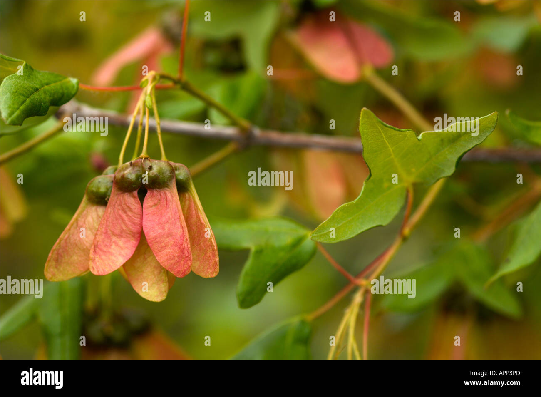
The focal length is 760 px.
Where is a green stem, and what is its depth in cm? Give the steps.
Location: (209, 101)
Edge pixels: (160, 74), (250, 127)
Size in the image = √((250 − 160)² + (127 − 74)²) = 104 px
Real size ≈ 2.3 cm
Depth = focal length × real size ÷ size in the image = 760 × 2.3 ÷ 104 = 16.8 cm
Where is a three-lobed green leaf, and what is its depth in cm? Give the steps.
Location: (399, 171)
Edge pixels: (311, 237), (495, 112)
Size in the image = √((495 − 311)² + (237 − 112)²) = 222 px
Real size ≈ 4.3 cm
Depth = focal length × real size ÷ size in the image = 760 × 4.3 ÷ 222 = 14.7 cm
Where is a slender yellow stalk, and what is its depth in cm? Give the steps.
Location: (130, 128)
Edge pixels: (118, 166), (143, 90)
Size in the image = √((143 − 118)² + (166 − 90)²) = 80 px
Real size ≈ 1.5 cm
Depth = focal length × real size ÷ size in the image = 760 × 1.5 ÷ 80 = 14.2 cm
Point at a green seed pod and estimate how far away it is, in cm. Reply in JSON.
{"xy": [129, 176], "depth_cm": 13.9}
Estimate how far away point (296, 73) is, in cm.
22.6
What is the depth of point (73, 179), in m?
0.223
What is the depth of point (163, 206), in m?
0.138
